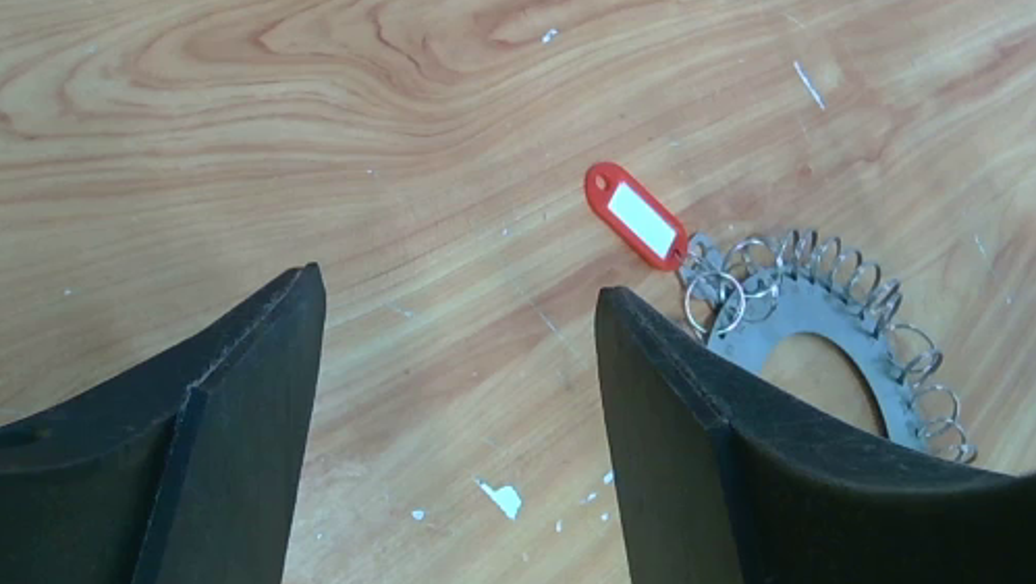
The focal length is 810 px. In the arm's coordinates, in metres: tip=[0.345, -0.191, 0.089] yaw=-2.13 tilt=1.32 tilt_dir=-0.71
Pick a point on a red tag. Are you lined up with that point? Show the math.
Red tag: pixel (646, 227)
Where the gripper would land if lowered straight down: (303, 364)
Gap right in the picture ≈ 0.122 m
Gap up in the picture ≈ 0.065 m
Picture right, in the arm's axes = (cos(yaw), sin(yaw)) = (cos(-2.13), sin(-2.13)) = (-0.531, -0.848)
Picture up, in the arm's axes = (-sin(yaw), cos(yaw)) = (0.848, -0.531)
Move = gap right · picture right + gap up · picture up = 0.122 · (-0.531, -0.848) + 0.065 · (0.848, -0.531) = (-0.010, -0.138) m
Goal = tip + move = (0.345, -0.191) + (-0.010, -0.138) = (0.335, -0.329) m
Distance to move = √((-0.010)² + (-0.138)²) = 0.138 m
Lined up (within 0.02 m)? 0.138 ≥ 0.02, so no
